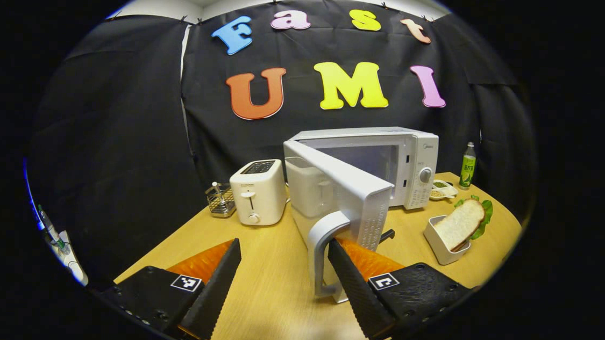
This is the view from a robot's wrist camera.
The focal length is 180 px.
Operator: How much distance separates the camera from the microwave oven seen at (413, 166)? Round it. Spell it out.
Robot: thirty-seven centimetres
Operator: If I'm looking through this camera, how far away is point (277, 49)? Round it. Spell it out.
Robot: sixty-six centimetres
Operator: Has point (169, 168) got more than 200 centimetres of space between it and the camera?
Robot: no
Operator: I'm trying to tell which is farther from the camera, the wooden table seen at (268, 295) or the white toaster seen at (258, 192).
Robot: the white toaster
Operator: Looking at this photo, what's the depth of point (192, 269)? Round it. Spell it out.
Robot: eight centimetres
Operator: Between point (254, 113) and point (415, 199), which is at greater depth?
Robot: point (254, 113)
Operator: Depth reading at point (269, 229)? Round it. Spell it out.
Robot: forty-two centimetres
